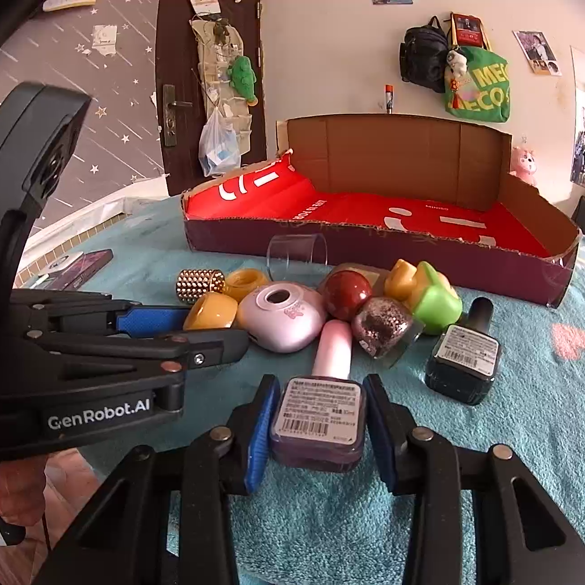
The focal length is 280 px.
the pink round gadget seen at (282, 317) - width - 4.9 cm
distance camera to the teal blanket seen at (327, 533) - 7.4 cm
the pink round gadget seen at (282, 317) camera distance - 14.1 cm
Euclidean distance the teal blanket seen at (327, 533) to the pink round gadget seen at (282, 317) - 10.2 cm
